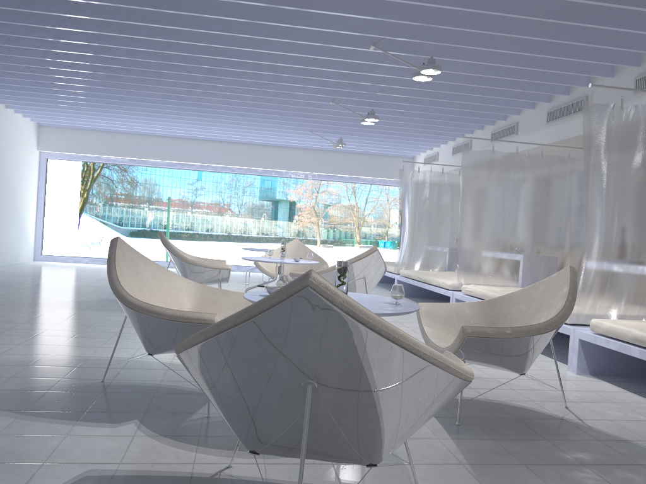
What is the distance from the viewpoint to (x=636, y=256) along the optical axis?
12.7ft

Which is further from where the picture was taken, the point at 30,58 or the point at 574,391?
the point at 30,58

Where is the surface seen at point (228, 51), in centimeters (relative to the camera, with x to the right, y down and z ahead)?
(-91, -182, 534)

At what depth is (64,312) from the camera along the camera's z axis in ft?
16.2

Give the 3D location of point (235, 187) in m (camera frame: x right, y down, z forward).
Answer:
(-1.93, -1.20, 12.34)

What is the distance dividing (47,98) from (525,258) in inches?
260

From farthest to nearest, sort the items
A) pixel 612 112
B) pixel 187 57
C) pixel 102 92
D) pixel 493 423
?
1. pixel 102 92
2. pixel 187 57
3. pixel 612 112
4. pixel 493 423

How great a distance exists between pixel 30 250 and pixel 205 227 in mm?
3510

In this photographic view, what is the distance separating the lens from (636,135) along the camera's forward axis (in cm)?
385

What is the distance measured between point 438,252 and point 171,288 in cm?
581

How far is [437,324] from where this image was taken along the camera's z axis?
10.5 feet

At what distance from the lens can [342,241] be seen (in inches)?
501

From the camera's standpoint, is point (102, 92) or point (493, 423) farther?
point (102, 92)

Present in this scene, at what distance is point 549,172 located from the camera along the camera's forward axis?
6146 mm

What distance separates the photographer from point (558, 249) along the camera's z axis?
6202mm

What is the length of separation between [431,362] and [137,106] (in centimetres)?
748

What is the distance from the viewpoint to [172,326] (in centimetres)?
241

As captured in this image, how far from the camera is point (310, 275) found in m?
1.24

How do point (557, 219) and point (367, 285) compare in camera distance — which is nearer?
point (367, 285)

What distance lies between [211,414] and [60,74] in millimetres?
5401

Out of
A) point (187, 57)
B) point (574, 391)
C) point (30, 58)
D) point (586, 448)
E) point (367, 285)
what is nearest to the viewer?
point (586, 448)

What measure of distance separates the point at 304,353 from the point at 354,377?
0.14 metres

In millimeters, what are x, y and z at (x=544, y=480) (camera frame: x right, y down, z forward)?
(804, 866, 2029)
